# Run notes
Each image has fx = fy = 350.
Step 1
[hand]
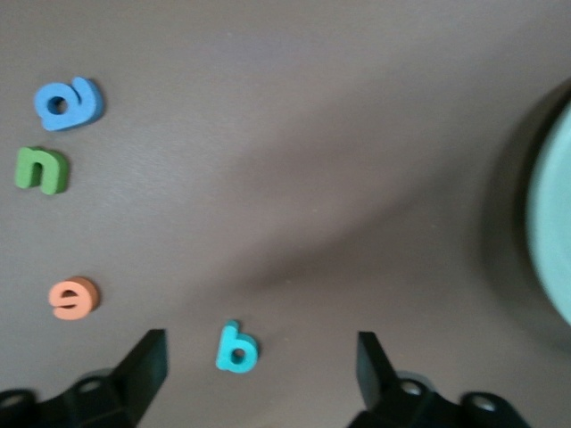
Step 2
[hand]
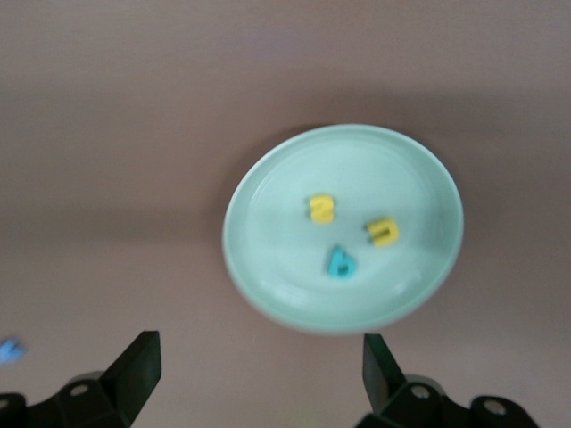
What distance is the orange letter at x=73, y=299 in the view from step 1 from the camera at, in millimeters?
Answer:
211
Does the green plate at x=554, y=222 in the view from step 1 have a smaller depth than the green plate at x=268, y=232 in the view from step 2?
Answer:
yes
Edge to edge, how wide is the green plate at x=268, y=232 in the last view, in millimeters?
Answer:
198
